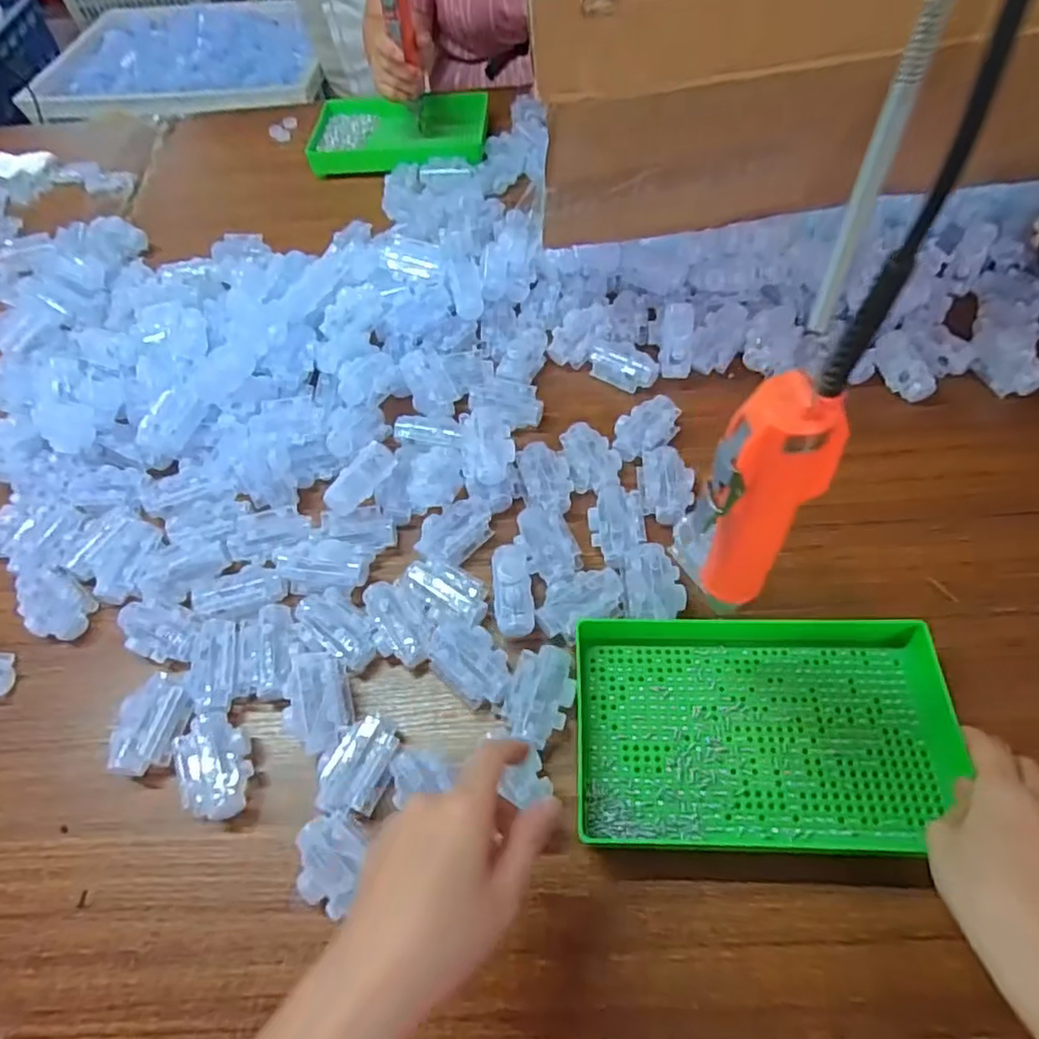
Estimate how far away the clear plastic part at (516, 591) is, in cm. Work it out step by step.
Endpoints: (511, 544), (515, 639)
Actual size ~ 7.4 cm
Size in the image = sqrt((515 - 511)**2 + (639 - 544)**2) = 95 px
Focal length ~ 640 px
Distance = focal length * actual size / size in the image = 640 * 7.4 / 95 = 49.9 cm
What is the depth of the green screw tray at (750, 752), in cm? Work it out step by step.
Endpoints: (577, 737), (965, 740)
Actual size ~ 26.2 cm
Size in the image = sqrt((965 - 577)**2 + (740 - 737)**2) = 388 px
Distance = focal length * actual size / size in the image = 640 * 26.2 / 388 = 43.2 cm
